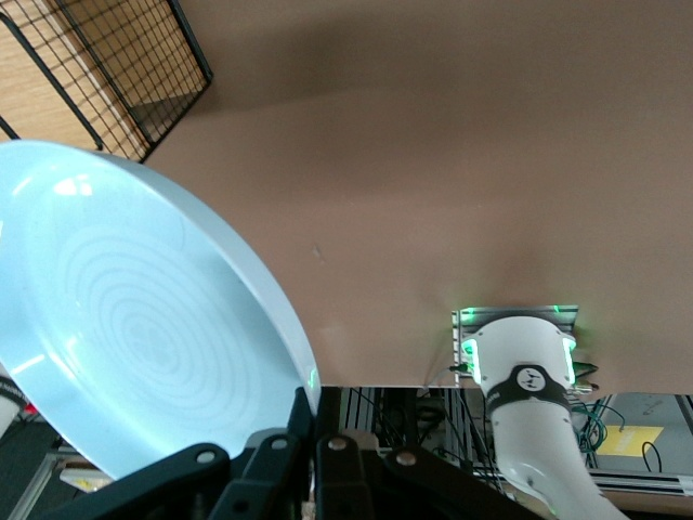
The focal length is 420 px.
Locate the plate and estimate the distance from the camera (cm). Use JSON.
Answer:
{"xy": [131, 325], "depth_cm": 19.1}

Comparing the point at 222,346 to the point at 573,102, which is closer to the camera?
the point at 222,346

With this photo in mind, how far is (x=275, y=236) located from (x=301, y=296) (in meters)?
0.140

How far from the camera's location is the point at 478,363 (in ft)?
2.243

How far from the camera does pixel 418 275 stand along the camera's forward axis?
2.150 feet

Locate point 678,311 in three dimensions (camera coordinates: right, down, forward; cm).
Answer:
(51.0, 7.7, 64.2)

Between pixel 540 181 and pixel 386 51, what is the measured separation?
0.243 meters

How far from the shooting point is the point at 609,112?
0.437 metres

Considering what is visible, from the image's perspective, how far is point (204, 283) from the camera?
15.9 cm

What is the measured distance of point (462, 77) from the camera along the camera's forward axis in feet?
1.412

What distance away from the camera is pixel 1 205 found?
0.165 m

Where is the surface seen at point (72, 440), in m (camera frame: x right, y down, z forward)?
(-0.140, 0.090, 0.210)

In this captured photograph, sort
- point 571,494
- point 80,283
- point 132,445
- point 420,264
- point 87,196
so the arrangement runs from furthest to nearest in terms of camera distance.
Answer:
point 420,264 > point 571,494 > point 132,445 > point 80,283 > point 87,196

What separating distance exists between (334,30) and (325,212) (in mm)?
236

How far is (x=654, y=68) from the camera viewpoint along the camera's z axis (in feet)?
1.324

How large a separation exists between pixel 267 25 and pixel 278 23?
1.2 cm

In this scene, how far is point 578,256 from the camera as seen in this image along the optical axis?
23.09 inches

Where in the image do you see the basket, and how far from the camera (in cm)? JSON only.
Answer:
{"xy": [120, 66], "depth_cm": 35.7}

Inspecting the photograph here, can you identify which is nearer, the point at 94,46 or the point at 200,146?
the point at 94,46
